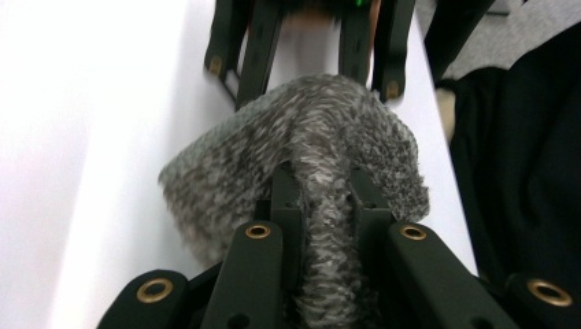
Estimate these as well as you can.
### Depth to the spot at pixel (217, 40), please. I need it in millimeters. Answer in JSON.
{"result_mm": 130}

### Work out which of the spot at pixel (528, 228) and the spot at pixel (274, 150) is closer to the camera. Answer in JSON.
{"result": "spot at pixel (274, 150)"}

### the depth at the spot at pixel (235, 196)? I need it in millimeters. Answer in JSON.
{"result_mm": 96}

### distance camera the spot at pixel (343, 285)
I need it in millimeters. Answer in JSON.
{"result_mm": 77}

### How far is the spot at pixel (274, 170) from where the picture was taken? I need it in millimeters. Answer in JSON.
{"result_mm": 93}

